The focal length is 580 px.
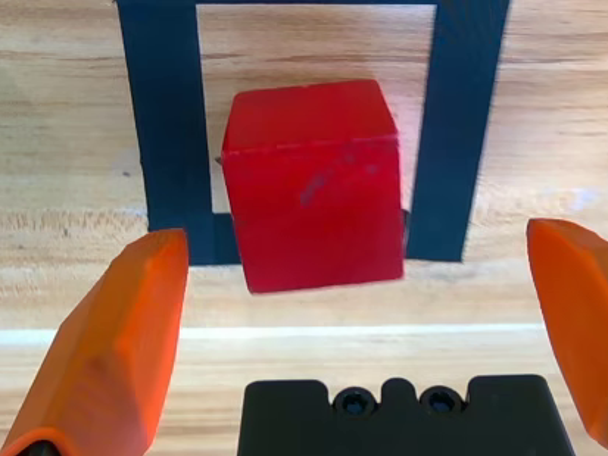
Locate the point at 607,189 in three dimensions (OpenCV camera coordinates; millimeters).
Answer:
(96, -12, 179)

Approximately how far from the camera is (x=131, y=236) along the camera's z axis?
0.606ft

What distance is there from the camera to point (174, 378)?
0.218 m

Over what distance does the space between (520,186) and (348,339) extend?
80 mm

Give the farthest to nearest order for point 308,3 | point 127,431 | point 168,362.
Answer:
point 308,3
point 168,362
point 127,431

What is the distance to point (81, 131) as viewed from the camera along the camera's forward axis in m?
0.166

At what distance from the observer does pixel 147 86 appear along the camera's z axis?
0.522ft

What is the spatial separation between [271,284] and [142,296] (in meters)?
0.041

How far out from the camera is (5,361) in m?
0.212

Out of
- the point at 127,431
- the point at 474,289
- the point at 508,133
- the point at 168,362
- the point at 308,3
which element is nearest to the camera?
the point at 127,431

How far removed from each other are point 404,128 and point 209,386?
0.399 feet

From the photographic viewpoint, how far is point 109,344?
0.097m

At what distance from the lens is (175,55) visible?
155 mm

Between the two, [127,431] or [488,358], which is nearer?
[127,431]

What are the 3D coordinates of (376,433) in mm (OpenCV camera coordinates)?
(9, 26, 73)

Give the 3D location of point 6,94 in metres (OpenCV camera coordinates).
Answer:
(-0.082, -0.037, 0.160)

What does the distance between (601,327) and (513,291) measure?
9.8 cm

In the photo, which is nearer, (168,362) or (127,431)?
(127,431)

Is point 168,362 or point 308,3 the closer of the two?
point 168,362

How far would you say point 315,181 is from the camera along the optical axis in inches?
5.10

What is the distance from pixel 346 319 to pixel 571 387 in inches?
3.82

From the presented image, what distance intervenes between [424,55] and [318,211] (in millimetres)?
57

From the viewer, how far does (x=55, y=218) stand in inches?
7.11
